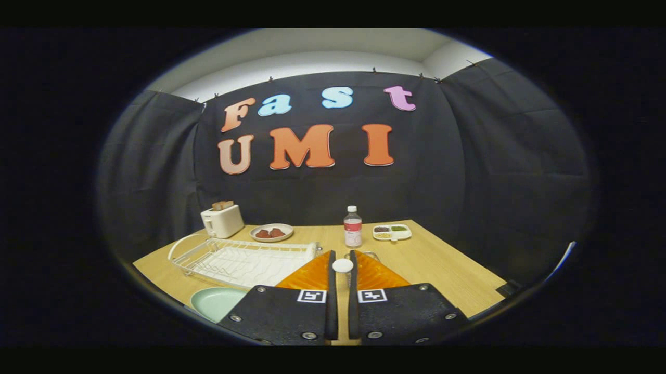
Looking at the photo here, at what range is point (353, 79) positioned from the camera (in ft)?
2.62

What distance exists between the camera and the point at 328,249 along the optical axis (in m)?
0.57

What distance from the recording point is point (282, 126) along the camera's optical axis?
842 mm

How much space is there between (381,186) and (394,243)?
0.36 metres

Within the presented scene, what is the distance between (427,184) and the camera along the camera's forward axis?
80.7cm

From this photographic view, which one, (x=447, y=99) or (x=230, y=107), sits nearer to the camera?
(x=447, y=99)

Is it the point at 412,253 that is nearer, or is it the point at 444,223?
the point at 412,253

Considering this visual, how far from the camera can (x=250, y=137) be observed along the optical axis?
0.86m

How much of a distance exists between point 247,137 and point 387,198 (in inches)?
34.75

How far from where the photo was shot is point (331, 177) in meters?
0.84

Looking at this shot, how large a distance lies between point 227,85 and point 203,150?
26.30 inches

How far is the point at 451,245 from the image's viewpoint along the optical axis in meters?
0.81

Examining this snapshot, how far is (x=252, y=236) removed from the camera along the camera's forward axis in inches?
24.70

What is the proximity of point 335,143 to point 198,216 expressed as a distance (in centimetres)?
105.3

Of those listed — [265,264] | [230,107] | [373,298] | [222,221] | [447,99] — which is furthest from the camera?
[230,107]

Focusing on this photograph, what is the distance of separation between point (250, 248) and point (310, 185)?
1.486 feet

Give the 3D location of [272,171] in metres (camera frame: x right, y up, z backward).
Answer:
(-0.344, 0.137, -0.862)

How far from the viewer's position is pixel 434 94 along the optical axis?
30.00 inches

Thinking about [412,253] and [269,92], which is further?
[269,92]

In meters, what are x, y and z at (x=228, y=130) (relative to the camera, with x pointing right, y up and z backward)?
(-0.702, 0.475, -0.867)

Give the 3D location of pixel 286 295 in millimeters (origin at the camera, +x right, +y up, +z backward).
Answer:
(-26, -60, -70)

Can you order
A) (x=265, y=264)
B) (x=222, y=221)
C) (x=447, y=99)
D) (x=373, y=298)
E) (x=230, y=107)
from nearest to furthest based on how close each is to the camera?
(x=373, y=298) < (x=265, y=264) < (x=222, y=221) < (x=447, y=99) < (x=230, y=107)

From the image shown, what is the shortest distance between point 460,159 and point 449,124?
9.69 inches
